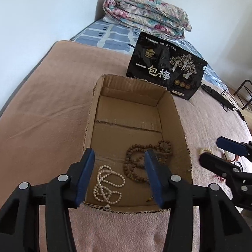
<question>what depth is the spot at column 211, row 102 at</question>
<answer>49.5 cm</answer>
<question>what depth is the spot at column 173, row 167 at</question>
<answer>24.7 cm</answer>
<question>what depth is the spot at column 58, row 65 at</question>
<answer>35.1 cm</answer>
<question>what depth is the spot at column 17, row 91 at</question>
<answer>26.4 cm</answer>
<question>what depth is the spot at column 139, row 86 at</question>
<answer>31.2 cm</answer>
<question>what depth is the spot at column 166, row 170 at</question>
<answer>9.0 cm</answer>
